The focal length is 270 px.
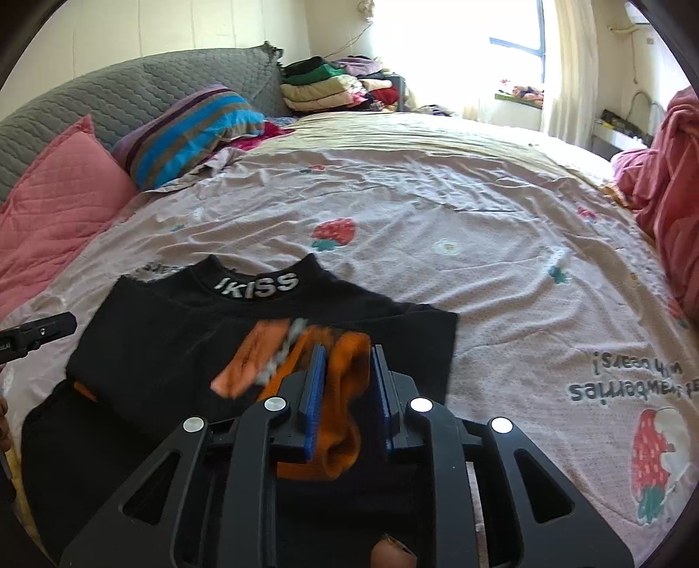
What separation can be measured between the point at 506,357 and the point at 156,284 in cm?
39.3

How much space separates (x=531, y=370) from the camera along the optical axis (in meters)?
0.176

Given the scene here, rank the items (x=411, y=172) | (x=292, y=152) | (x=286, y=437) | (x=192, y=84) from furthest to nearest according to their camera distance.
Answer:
(x=192, y=84)
(x=292, y=152)
(x=411, y=172)
(x=286, y=437)

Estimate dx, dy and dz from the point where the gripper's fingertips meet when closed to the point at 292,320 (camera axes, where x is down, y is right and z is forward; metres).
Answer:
(-0.007, -0.050, 0.102)

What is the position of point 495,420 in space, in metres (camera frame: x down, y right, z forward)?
(0.040, 0.044, 0.064)

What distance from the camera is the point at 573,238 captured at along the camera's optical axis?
0.294 m

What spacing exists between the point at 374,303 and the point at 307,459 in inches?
7.19

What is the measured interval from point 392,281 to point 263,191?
0.333 metres

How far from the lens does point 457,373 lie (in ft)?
0.616

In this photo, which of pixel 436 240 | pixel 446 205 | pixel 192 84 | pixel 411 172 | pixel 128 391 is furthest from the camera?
pixel 192 84

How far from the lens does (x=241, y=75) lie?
107.7cm

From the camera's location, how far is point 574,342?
181mm

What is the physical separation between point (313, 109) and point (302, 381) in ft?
6.128

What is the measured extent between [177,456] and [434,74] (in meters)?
2.837

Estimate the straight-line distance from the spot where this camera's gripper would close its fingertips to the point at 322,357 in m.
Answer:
0.028

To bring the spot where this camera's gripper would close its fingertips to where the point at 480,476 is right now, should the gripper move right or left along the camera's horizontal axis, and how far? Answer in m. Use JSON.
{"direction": "right", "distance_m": 0.038}

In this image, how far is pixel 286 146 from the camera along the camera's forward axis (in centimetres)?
78.5

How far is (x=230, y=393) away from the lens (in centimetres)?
17.0

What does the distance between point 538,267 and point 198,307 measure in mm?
385

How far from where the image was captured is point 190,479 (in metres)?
0.043

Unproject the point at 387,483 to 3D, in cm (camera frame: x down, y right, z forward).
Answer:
(11.2, 2.3, 12.2)

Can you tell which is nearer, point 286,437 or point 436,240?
point 286,437

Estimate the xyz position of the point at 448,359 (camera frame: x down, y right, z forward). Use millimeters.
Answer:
(54, 76, 186)

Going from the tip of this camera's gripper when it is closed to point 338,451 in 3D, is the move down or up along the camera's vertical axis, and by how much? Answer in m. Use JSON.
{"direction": "down", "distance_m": 0.035}

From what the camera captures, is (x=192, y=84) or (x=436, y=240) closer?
(x=436, y=240)

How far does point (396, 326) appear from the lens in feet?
0.679

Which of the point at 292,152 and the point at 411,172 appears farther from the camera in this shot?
the point at 292,152
